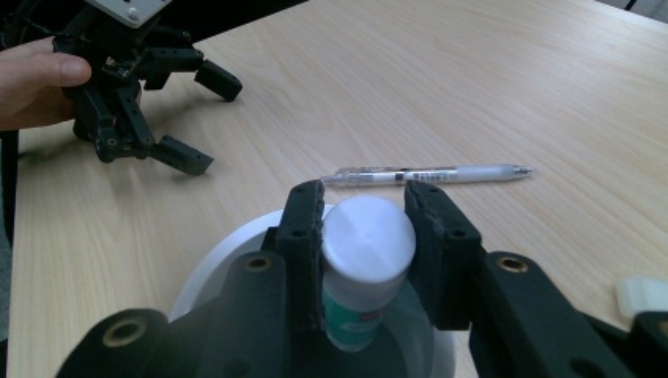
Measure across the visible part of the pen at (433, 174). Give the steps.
Real size ≈ 14.5 cm
Opposite edges: (323, 177), (530, 173)
Size in pixels = √((530 - 323)² + (177 - 173)²) = 207 px
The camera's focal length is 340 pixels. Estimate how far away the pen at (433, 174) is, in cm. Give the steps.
Depth = focal length × real size / size in pixels = 340 × 14.5 / 207 = 23.8 cm
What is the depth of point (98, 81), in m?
0.237
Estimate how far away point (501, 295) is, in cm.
6.1
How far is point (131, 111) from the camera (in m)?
0.240
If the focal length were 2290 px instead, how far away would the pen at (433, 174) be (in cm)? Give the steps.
Depth = focal length × real size / size in pixels = 2290 × 14.5 / 207 = 160.4 cm
